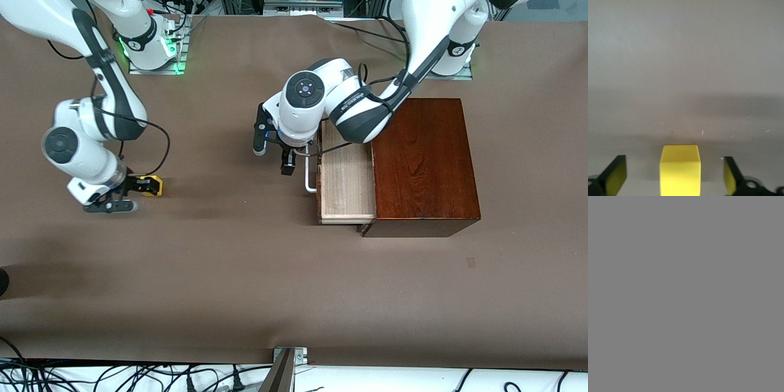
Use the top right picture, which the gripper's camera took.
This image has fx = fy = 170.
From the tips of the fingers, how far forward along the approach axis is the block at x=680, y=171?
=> 31 mm
